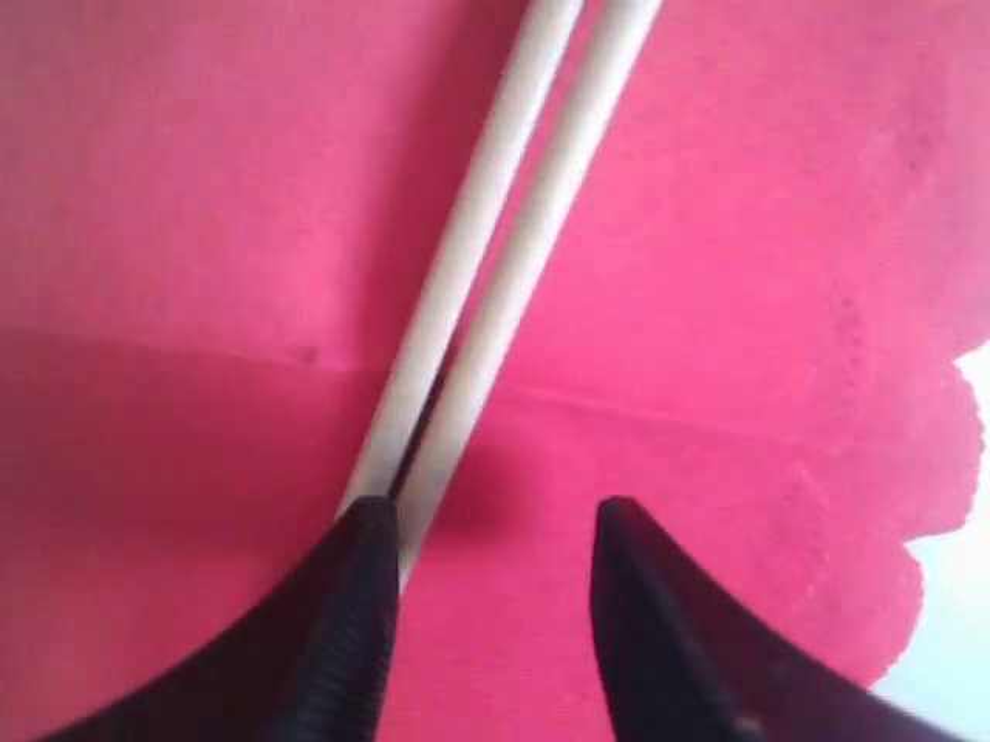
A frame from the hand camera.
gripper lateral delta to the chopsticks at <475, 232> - left: 4 millimeters
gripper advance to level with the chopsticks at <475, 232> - 16 millimeters
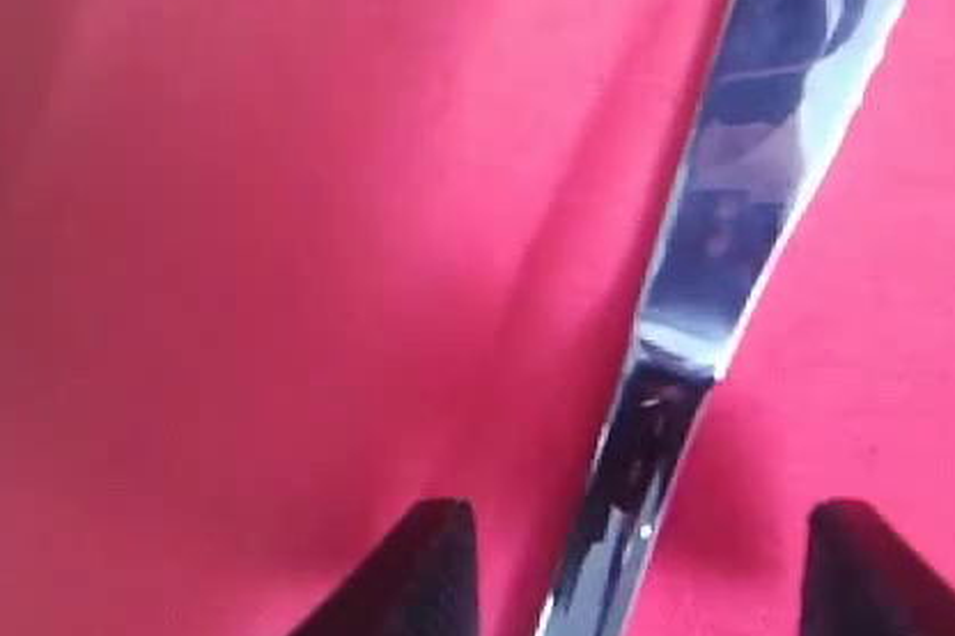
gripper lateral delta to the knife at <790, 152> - right: 15 millimeters
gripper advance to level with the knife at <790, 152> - 17 millimeters
